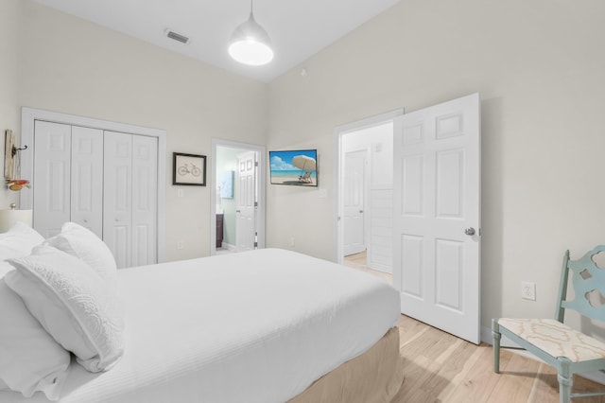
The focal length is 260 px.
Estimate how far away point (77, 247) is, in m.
1.224
